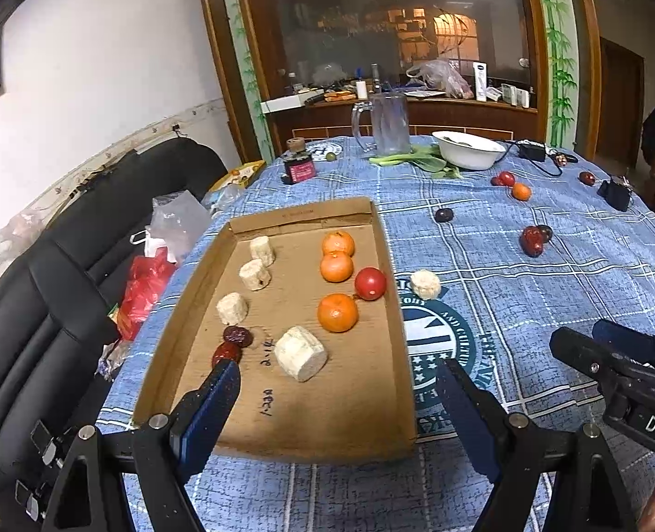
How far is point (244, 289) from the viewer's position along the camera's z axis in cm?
30.8

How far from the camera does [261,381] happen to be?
21.2 cm

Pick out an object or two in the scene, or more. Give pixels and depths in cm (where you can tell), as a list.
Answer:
- cardboard tray (386, 296)
- pale cut chunk (301, 354): 19.5 cm

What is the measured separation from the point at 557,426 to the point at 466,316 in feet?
0.435

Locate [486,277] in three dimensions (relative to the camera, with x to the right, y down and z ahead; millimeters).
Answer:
(167, 10, 264)

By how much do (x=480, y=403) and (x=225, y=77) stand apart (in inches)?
64.78

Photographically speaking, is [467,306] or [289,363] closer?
[289,363]

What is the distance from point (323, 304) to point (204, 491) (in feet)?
0.588

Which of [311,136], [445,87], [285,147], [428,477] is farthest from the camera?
[285,147]

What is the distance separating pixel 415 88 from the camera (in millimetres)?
988

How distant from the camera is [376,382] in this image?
7.82 inches

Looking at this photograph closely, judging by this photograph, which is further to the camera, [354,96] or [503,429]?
[354,96]

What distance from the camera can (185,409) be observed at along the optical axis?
73 millimetres

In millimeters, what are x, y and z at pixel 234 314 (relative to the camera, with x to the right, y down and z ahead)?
(-90, 46, 261)

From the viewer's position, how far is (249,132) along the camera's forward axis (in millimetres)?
1470

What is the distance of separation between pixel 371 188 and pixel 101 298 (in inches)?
37.16

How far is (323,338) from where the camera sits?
23.8cm

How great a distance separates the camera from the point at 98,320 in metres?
0.717
